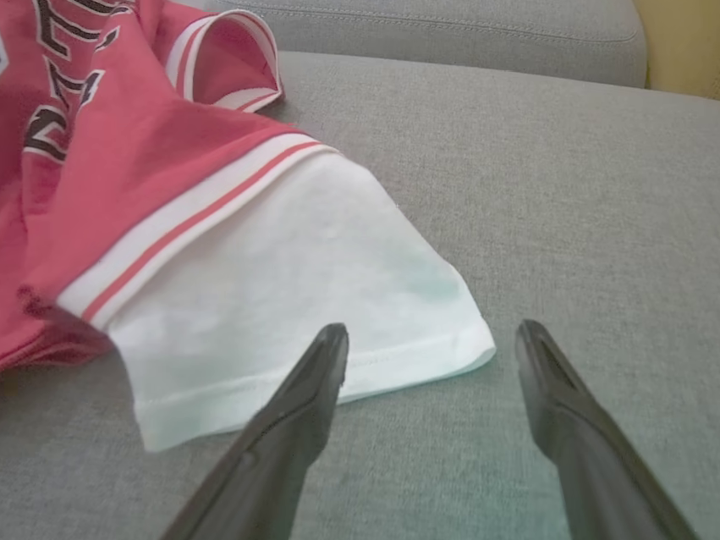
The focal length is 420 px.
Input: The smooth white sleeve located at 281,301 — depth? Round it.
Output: Roughly 17 centimeters from the viewpoint.
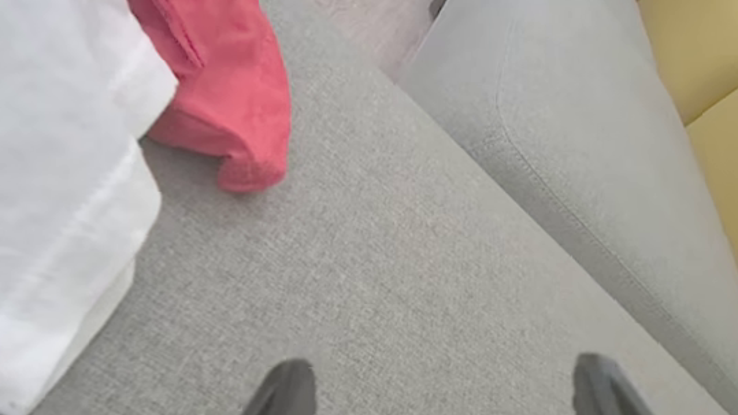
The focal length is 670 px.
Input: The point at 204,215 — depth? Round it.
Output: Roughly 23 centimeters from the viewpoint.
